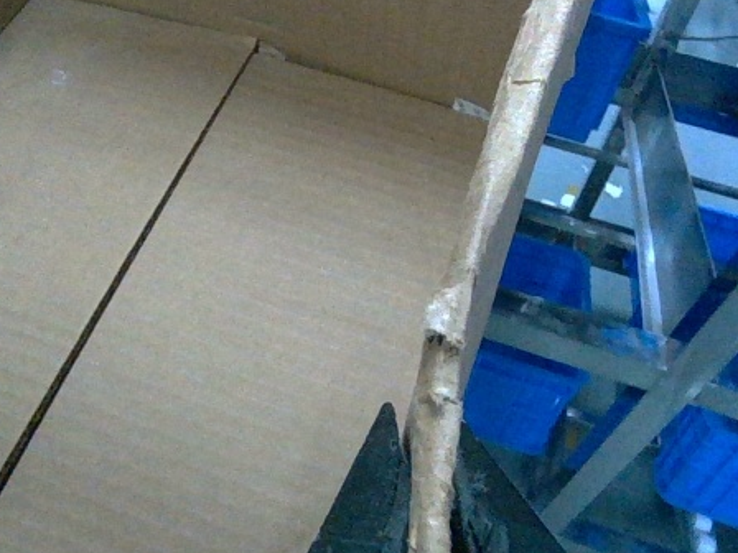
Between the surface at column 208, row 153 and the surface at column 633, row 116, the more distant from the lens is the surface at column 633, row 116.
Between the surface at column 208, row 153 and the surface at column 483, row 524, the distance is 27.6 cm.
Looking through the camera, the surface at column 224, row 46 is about 34.7 cm away.
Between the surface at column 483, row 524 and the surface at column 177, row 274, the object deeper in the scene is the surface at column 177, row 274.
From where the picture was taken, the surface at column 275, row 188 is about 31.1 cm away.
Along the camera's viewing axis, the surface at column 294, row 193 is 31.0 cm out.
